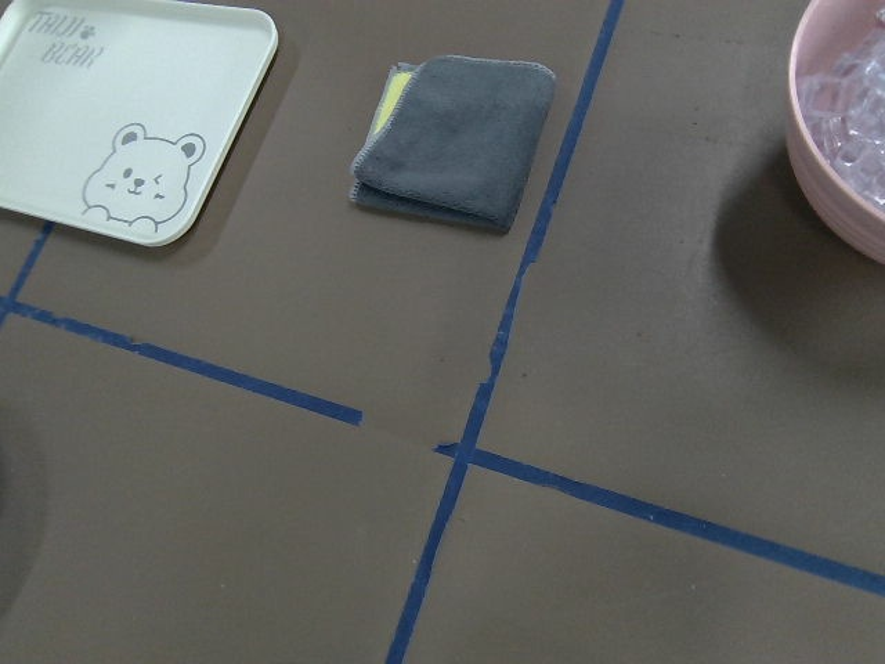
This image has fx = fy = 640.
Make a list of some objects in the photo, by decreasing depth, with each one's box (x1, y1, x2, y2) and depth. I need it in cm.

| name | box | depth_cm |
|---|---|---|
| white bear tray | [0, 0, 278, 246] | 54.5 |
| gray folded cloth | [351, 55, 555, 232] | 44.9 |
| pink bowl | [787, 0, 885, 263] | 34.6 |

